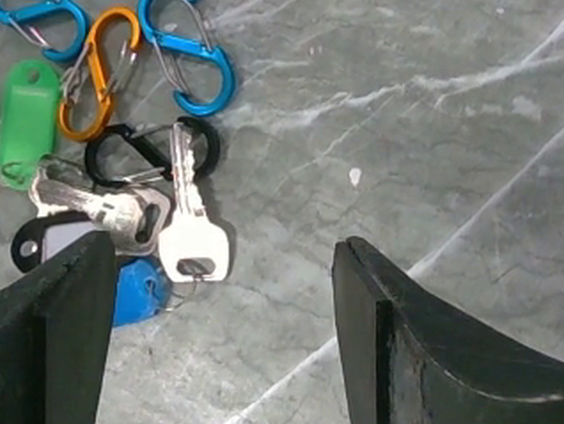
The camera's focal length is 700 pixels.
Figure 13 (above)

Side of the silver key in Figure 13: left.
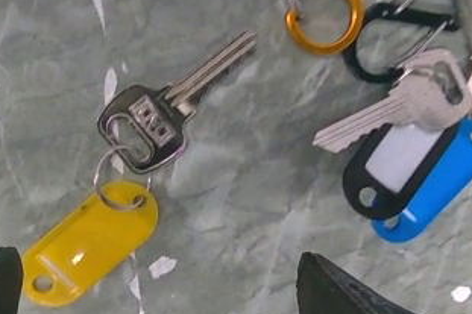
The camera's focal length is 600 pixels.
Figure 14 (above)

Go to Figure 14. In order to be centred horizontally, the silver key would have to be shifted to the left.
